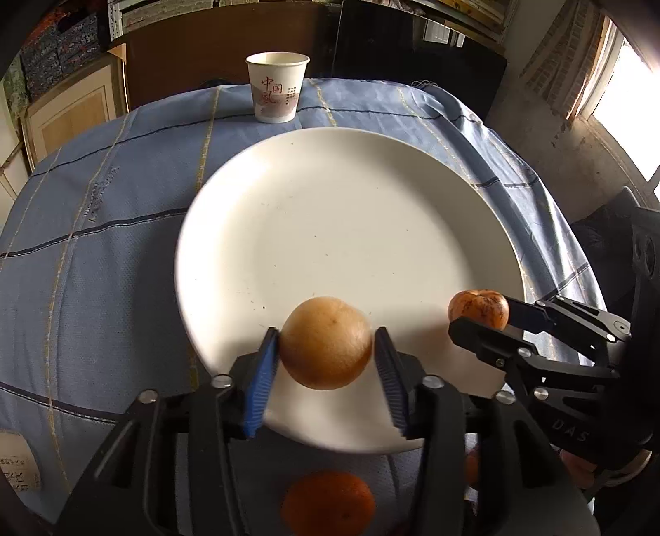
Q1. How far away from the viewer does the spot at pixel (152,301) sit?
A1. 150 mm

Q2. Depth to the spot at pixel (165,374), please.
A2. 130 mm

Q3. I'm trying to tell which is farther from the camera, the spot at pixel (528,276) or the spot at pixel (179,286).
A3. the spot at pixel (528,276)

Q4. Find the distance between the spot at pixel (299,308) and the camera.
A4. 119 mm

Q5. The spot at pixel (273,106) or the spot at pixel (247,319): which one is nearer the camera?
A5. the spot at pixel (247,319)

